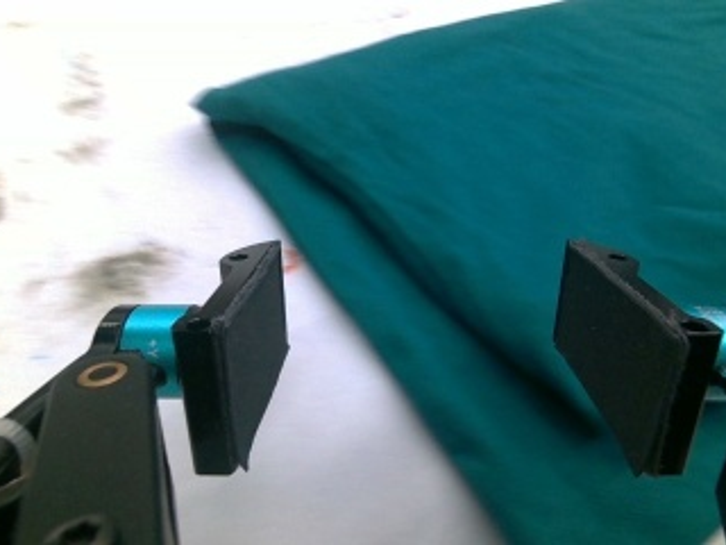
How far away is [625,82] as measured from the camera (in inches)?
9.57

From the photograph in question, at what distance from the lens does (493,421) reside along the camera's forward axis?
0.130 meters

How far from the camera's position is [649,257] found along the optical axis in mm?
169

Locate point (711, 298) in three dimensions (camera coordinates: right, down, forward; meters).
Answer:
(0.114, 0.009, 0.157)

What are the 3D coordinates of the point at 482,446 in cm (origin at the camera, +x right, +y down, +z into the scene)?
(3.1, 4.5, 12.6)

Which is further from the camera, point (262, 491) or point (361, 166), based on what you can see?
point (361, 166)

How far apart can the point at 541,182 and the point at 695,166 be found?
70mm

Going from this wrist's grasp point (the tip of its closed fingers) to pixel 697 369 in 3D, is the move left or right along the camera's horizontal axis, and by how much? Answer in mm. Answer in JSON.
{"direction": "right", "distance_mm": 35}

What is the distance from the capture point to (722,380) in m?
0.073

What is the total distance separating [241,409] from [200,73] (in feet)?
0.715

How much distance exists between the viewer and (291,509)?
0.383ft

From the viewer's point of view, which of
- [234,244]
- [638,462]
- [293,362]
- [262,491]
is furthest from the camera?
[234,244]

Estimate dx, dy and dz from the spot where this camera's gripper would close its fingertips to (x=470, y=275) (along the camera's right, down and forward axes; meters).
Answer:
(0.020, -0.005, 0.042)

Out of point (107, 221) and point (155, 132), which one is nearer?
point (107, 221)

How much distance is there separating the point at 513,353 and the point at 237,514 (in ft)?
0.274

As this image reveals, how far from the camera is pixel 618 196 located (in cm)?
18.9

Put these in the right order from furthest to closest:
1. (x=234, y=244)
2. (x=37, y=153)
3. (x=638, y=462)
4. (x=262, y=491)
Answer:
(x=37, y=153) > (x=234, y=244) > (x=262, y=491) > (x=638, y=462)

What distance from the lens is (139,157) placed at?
0.200m

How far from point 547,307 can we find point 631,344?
0.224 ft

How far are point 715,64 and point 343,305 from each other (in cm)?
26.3

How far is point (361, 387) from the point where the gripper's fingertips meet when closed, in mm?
39

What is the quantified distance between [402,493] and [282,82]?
16.1 cm

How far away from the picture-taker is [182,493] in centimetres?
11.8

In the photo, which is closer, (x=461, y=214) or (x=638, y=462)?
(x=638, y=462)

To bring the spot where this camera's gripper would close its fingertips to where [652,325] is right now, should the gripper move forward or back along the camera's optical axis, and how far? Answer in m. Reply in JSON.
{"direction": "back", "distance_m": 0.036}

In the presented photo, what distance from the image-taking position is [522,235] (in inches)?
6.72

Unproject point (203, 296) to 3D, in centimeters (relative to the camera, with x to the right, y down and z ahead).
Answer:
(-5.0, 0.8, 15.6)
